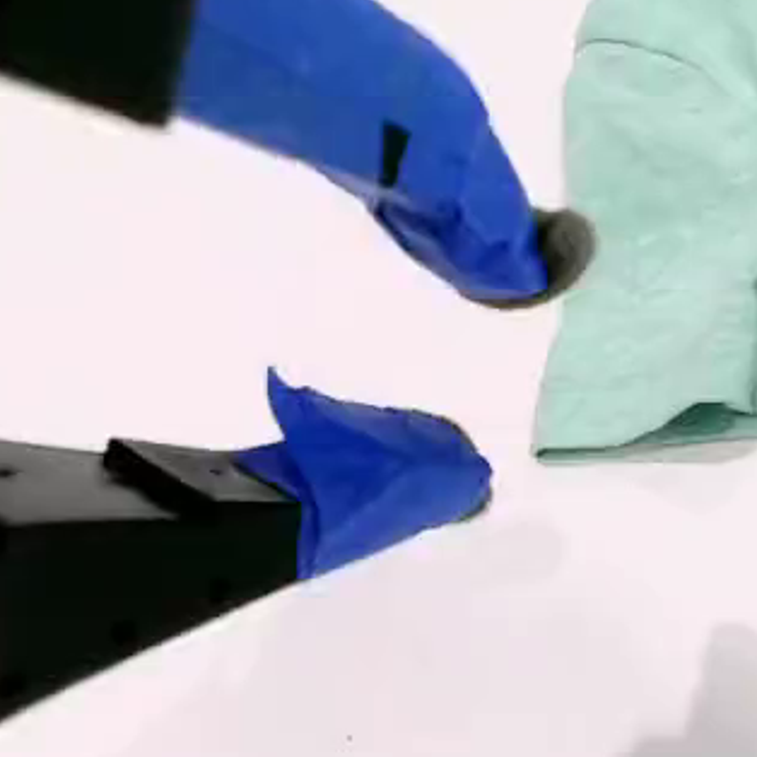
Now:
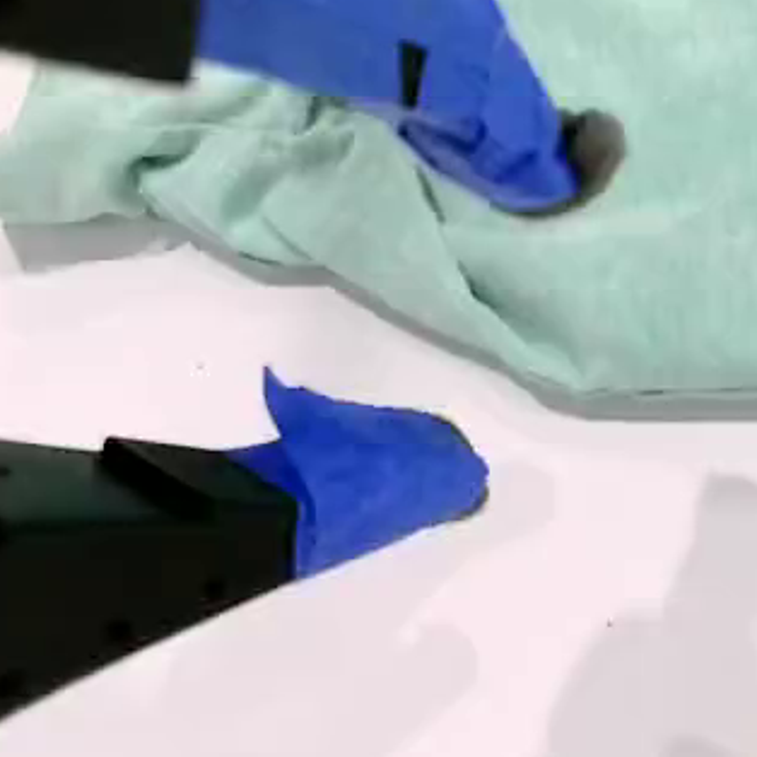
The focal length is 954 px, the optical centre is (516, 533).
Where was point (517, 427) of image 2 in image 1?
out of view
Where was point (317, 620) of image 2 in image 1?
out of view
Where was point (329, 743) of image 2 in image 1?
out of view
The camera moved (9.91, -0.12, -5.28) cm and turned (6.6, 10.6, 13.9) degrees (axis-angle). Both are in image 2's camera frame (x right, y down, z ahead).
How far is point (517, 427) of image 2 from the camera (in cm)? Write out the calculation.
Match in image 1: out of view, so can't triangulate
Depth by eye ≈ 18.2 cm
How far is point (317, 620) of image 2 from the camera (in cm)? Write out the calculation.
Match in image 1: out of view, so can't triangulate
Depth by eye ≈ 19.8 cm
